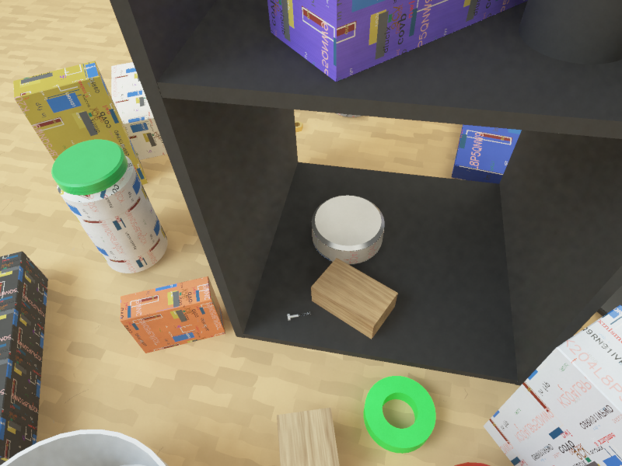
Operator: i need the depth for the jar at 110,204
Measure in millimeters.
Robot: Maybe 440 millimetres.
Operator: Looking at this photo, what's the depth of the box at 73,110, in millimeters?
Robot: I'd say 511 millimetres.
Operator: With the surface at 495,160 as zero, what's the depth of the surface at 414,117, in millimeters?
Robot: I'd say -378 millimetres.
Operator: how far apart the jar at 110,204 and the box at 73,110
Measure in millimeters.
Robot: It comes to 154 millimetres.
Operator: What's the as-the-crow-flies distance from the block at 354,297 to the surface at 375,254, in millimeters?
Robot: It's about 82 millimetres.
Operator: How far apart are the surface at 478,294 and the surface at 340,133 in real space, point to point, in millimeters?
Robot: Just about 328 millimetres.
